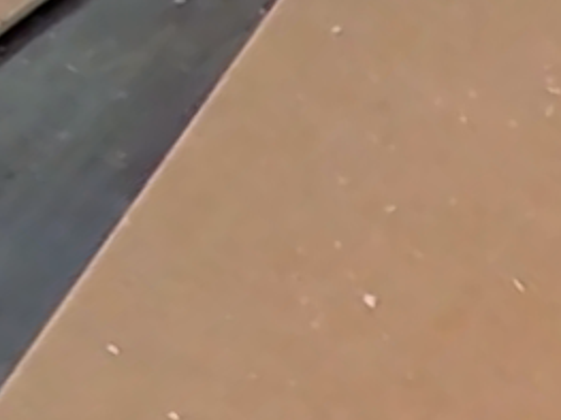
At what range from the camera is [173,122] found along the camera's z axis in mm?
455

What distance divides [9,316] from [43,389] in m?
0.041

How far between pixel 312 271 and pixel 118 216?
2.69 inches

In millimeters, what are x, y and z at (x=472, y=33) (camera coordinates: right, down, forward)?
(74, -69, 501)

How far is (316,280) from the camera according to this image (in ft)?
1.267

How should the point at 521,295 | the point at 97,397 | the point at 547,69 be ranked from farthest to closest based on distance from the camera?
the point at 547,69 > the point at 521,295 > the point at 97,397

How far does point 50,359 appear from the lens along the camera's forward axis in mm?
353

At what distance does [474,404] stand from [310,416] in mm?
46

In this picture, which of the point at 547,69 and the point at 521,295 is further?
the point at 547,69

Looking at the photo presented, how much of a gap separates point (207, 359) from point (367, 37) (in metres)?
0.183

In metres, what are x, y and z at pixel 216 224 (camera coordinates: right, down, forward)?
(-0.021, 0.005, 0.404)

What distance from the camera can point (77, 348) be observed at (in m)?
0.357

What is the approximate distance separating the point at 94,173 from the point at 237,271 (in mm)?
74

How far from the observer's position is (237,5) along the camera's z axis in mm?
520

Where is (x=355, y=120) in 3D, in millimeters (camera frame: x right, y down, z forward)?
(26, -32, 452)

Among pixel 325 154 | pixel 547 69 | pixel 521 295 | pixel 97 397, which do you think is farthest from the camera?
pixel 547 69

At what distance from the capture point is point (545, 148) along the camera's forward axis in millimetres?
443

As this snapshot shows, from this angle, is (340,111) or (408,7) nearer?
(340,111)

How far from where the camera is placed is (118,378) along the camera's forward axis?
35.1cm

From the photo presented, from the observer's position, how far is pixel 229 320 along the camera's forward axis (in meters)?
0.370

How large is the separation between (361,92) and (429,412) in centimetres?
15.3

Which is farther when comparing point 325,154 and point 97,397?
point 325,154

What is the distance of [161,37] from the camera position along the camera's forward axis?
0.498 m
